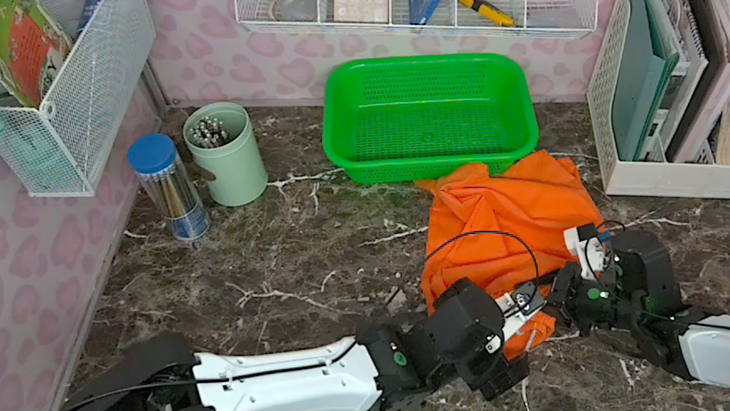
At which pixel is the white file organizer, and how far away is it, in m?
(668, 108), 1.009 m
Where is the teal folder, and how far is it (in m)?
(645, 70), 0.888 m
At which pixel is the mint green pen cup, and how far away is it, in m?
(220, 136), 0.950 m
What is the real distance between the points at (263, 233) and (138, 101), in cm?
41.3
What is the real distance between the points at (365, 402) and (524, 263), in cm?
43.2
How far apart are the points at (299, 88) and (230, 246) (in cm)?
37.7
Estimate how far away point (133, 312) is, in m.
0.950
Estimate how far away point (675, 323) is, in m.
0.679
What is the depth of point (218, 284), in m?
0.981
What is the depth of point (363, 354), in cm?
58.6
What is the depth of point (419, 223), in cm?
104.9
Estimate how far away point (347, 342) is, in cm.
58.1
